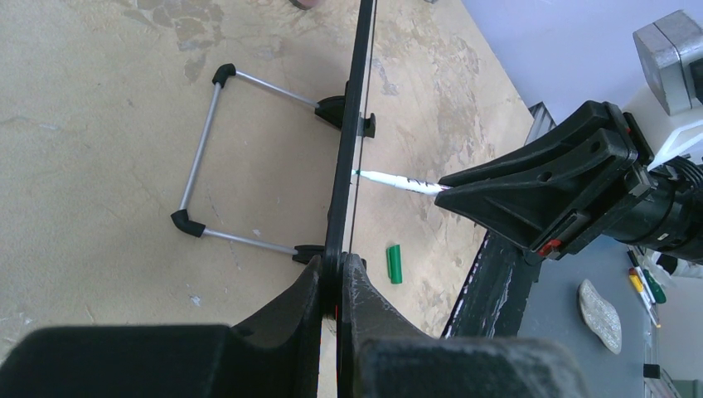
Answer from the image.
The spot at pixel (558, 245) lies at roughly 25.8 cm from the camera.
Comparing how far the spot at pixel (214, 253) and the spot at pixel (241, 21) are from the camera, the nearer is the spot at pixel (214, 253).
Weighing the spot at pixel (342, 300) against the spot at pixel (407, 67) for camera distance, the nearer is the spot at pixel (342, 300).
